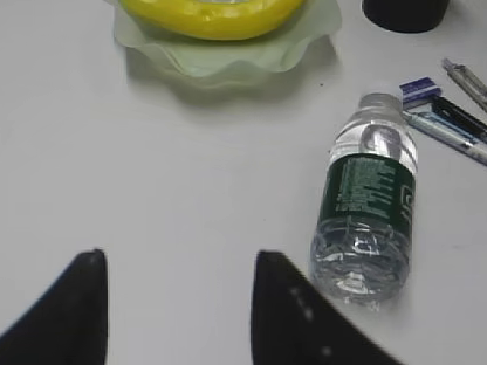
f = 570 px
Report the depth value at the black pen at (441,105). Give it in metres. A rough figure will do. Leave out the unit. 0.49
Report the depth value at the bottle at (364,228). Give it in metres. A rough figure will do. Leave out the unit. 0.35
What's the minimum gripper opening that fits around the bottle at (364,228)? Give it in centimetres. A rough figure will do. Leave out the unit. 6
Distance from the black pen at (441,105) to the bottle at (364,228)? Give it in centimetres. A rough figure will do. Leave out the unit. 19
